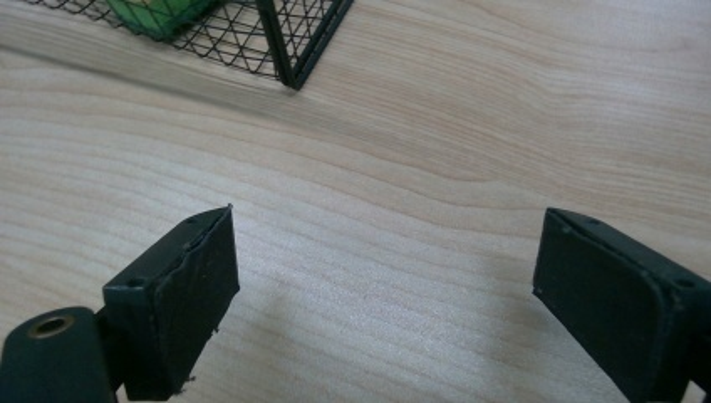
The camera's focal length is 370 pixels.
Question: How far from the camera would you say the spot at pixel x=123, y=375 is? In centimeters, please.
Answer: The spot at pixel x=123, y=375 sits about 6.1 centimeters away.

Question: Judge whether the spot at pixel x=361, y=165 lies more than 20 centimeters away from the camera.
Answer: no

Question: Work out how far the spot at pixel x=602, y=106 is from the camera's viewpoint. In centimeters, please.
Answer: It's about 13.8 centimeters away.

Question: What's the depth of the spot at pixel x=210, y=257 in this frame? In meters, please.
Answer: Somewhere near 0.079 meters.

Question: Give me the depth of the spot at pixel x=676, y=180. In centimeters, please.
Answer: 12.2 centimeters from the camera.

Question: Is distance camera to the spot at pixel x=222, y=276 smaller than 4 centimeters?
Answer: no

